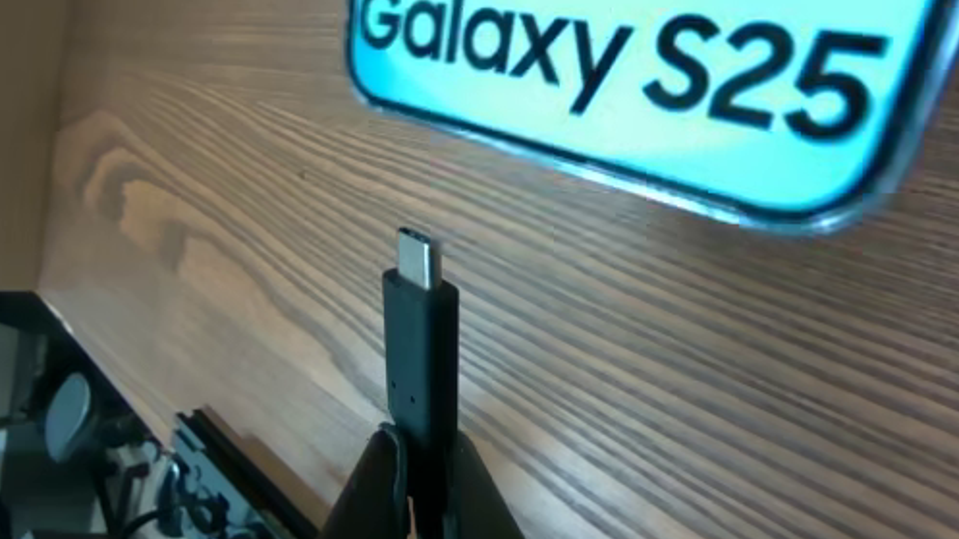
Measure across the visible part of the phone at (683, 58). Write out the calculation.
Physical span ~ 6.8 cm
Endpoints: (348, 58), (952, 58)
Apparent span = 952 - 348 = 604 px
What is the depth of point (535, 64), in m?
0.07
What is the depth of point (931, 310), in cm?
18.3
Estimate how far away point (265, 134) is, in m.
0.42
